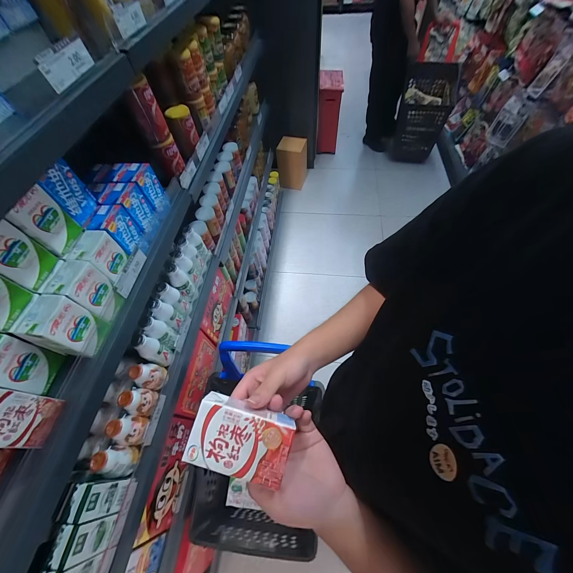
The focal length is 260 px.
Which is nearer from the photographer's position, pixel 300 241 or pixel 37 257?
pixel 37 257

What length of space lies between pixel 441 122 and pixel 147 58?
202.8 cm

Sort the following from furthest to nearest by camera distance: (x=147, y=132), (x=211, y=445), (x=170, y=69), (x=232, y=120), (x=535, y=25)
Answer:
(x=535, y=25) → (x=232, y=120) → (x=170, y=69) → (x=147, y=132) → (x=211, y=445)

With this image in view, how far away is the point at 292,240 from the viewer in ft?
6.052

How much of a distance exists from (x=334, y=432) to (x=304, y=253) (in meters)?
1.453

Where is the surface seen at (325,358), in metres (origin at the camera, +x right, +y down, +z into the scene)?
(0.058, 0.108, 0.386)

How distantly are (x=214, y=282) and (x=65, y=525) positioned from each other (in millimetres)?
667

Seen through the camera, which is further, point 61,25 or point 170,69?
point 170,69

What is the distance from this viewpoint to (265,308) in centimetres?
153.9

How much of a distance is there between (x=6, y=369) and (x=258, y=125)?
4.842 feet

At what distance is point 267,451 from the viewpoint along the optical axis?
273 mm

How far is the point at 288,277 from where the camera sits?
171.1cm

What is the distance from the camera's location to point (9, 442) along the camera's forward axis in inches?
13.20

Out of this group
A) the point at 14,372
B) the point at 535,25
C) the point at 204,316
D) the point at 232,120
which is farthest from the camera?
the point at 535,25

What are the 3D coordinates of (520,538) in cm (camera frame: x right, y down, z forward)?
(14.6, 15.8, 16.2)

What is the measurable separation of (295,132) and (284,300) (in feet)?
4.338

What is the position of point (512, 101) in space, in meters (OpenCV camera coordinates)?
(1.352, -1.107, 1.547)

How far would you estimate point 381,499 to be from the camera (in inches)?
11.75

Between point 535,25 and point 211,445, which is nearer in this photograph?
point 211,445

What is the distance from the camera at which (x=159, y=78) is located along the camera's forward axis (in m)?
0.681

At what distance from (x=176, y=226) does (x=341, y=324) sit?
0.493m

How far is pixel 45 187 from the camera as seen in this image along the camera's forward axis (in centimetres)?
39.4

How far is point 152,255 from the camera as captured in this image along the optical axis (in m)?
0.574
